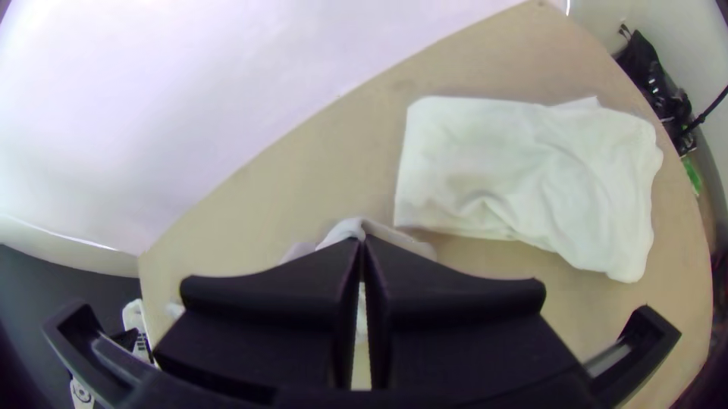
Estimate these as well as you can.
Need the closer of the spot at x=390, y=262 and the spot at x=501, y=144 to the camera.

spot at x=390, y=262

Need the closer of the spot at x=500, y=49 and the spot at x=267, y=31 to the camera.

spot at x=500, y=49

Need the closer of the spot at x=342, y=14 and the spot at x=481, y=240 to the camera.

spot at x=481, y=240

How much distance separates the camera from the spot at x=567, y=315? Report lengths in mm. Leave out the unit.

180

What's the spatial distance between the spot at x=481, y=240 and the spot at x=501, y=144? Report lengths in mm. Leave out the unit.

101

